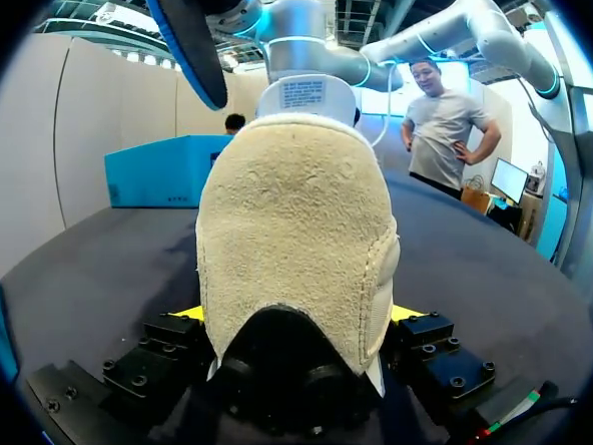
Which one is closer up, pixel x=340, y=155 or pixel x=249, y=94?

Pixel x=340, y=155

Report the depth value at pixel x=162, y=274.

About 17.9 centimetres

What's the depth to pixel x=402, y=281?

About 17.6 centimetres

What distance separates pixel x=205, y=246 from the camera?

About 7.1 centimetres

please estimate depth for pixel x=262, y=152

About 6.5 centimetres

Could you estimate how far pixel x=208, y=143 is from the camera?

About 40.1 centimetres

